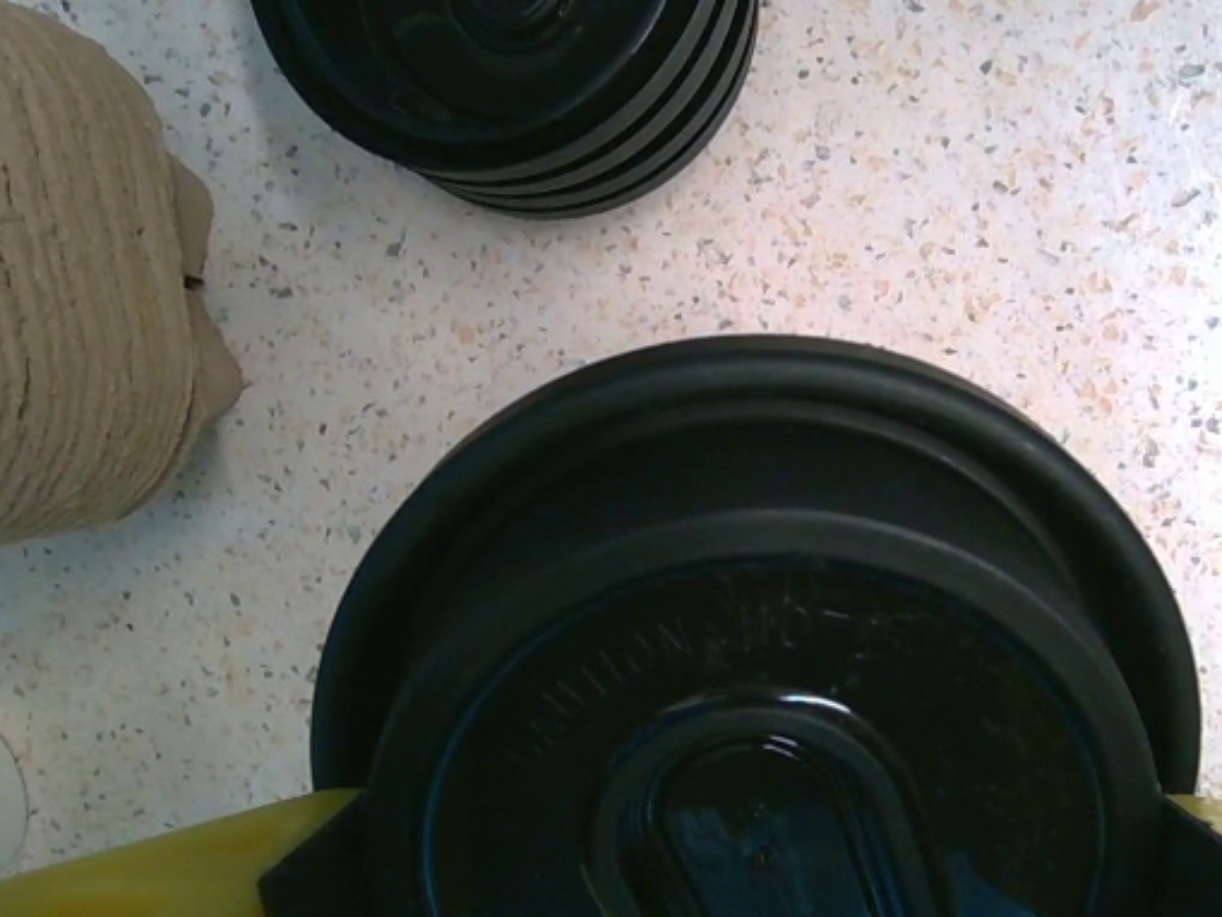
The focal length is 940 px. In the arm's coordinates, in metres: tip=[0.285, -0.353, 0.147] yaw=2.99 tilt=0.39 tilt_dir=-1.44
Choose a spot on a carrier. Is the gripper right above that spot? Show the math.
Carrier: pixel (78, 284)
Spot straight below the gripper: (761, 841)
Offset right in the image ≈ -0.125 m
Offset up in the image ≈ 0.064 m
Image right, in the arm's axes = (cos(yaw), sin(yaw)) = (cos(2.99), sin(2.99)) = (-0.989, 0.151)
Image up, in the arm's axes = (-sin(yaw), cos(yaw)) = (-0.151, -0.989)
Move = offset right × image right + offset up × image up = -0.125 × (-0.989, 0.151) + 0.064 × (-0.151, -0.989) = (0.114, -0.082) m
New position = tip + move = (0.285, -0.353) + (0.114, -0.082) = (0.399, -0.435) m
Distance to move = √(0.114² + (-0.082)²) = 0.140 m
Lined up (within 0.02 m)? 0.140 ≥ 0.02, so no
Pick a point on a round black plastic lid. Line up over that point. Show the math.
Round black plastic lid: pixel (750, 716)
Spot straight below the gripper: (761, 841)
Offset right in the image ≈ 0.001 m
Offset up in the image ≈ 0.016 m
Image right, in the arm's axes = (cos(yaw), sin(yaw)) = (cos(2.99), sin(2.99)) = (-0.989, 0.151)
Image up, in the arm's axes = (-sin(yaw), cos(yaw)) = (-0.151, -0.989)
Move = offset right × image right + offset up × image up = 0.001 × (-0.989, 0.151) + 0.016 × (-0.151, -0.989) = (-0.003, -0.016) m
New position = tip + move = (0.285, -0.353) + (-0.003, -0.016) = (0.282, -0.369) m
Distance to move = √((-0.003)² + (-0.016)²) = 0.016 m
Lined up already (within 0.02 m)? 0.016 < 0.02, so yes
